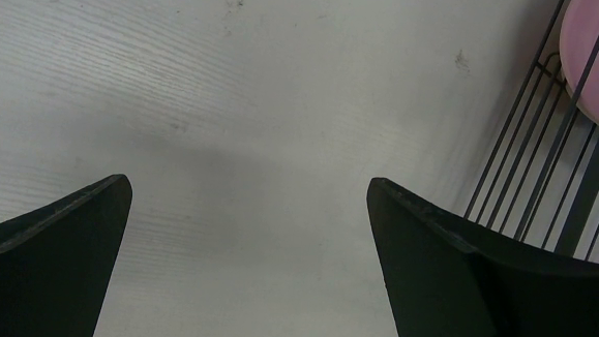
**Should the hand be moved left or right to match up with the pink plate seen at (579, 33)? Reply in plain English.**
Aligning the TCP with the pink plate requires a shift to the right.

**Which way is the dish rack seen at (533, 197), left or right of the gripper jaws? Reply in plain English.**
Compared with the jaws, the dish rack seen at (533, 197) is off to the right.

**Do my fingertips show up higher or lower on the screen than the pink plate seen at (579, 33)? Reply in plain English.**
In the image, the fingertips appear lower than the pink plate seen at (579, 33).

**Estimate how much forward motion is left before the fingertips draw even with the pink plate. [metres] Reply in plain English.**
The pink plate lies ahead of the gripper tips, along the gripper axis, by 0.205 meters.

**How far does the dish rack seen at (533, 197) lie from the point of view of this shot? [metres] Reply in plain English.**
The depth of the dish rack seen at (533, 197) is 0.367 meters.

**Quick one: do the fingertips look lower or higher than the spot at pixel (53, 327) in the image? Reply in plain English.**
In the image, the fingertips appear higher than the spot at pixel (53, 327).

